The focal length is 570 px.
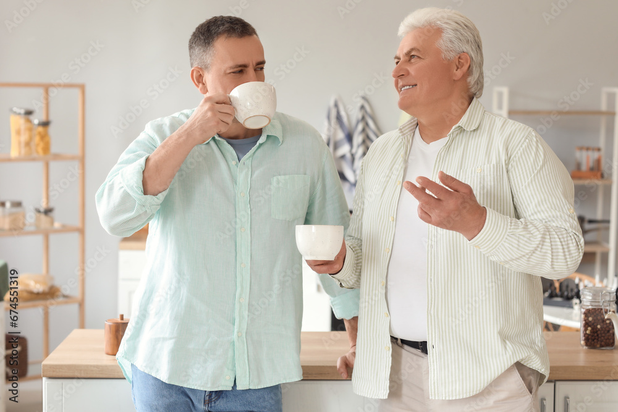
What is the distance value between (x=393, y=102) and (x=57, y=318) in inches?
109

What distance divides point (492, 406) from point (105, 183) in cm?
93

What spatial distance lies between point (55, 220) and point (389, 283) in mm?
3254

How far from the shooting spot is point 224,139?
1307 mm

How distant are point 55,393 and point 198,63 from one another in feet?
2.88

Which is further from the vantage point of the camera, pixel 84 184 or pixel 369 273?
pixel 84 184

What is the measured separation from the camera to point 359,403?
143cm

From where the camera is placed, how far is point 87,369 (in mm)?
1396

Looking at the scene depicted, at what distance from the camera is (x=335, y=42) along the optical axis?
3992 mm

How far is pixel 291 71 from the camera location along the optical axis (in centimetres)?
401

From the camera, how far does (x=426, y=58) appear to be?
127cm

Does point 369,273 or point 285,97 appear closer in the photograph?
point 369,273

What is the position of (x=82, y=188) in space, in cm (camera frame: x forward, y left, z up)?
(344, 136, 10)

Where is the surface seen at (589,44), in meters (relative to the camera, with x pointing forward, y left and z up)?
(4.01, -1.97, 1.14)

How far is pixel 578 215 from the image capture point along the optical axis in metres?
3.97

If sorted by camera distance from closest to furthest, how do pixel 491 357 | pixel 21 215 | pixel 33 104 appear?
1. pixel 491 357
2. pixel 21 215
3. pixel 33 104

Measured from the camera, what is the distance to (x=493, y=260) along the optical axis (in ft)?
3.81

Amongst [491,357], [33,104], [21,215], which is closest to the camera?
[491,357]

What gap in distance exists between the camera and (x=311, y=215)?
4.58 ft

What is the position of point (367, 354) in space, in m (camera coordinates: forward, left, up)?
(1.27, -0.13, -0.33)

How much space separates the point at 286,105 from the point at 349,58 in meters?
0.55

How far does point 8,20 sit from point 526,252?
3.83 m

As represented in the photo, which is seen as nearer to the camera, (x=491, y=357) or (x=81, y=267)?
(x=491, y=357)
